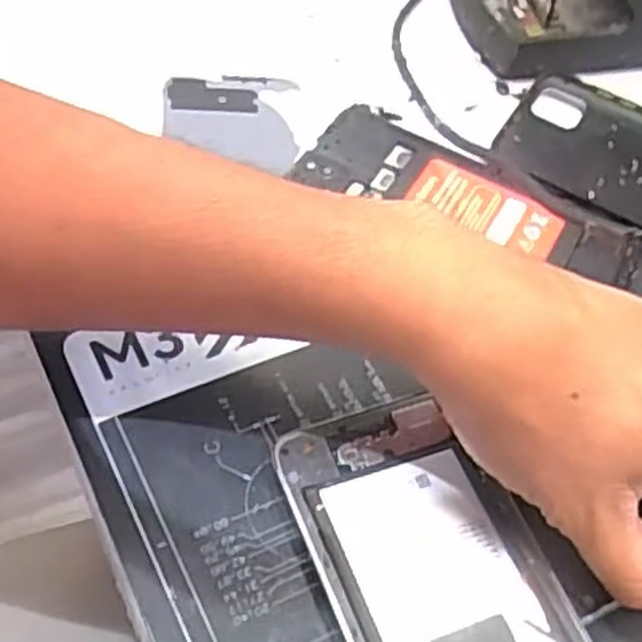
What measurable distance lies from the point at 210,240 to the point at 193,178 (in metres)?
0.021

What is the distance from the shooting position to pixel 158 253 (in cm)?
25.7

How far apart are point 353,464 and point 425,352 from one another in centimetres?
6.7

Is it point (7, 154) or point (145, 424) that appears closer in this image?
point (7, 154)

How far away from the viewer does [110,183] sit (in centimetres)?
25.4

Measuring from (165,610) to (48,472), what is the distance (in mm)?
925

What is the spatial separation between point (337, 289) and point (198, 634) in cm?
12.3

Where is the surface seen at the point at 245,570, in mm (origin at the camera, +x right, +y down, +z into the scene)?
(-26, 86, 287)

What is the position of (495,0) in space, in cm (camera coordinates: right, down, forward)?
(9.2, -17.0, 46.5)

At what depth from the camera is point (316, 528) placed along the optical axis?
294 millimetres

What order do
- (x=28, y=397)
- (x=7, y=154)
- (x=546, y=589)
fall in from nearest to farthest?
(x=7, y=154) → (x=546, y=589) → (x=28, y=397)

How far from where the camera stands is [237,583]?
0.933 ft

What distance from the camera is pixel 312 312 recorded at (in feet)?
0.861

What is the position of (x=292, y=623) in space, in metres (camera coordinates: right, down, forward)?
(-0.010, 0.101, 0.279)

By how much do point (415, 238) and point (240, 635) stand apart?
141 mm

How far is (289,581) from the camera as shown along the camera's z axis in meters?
0.287

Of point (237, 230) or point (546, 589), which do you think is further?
point (546, 589)

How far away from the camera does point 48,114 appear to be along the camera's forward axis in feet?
0.885

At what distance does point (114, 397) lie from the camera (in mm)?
319

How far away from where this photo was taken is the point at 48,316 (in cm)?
28.2

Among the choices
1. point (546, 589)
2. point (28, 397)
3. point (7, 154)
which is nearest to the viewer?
point (7, 154)

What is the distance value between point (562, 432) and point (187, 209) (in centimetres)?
13.0
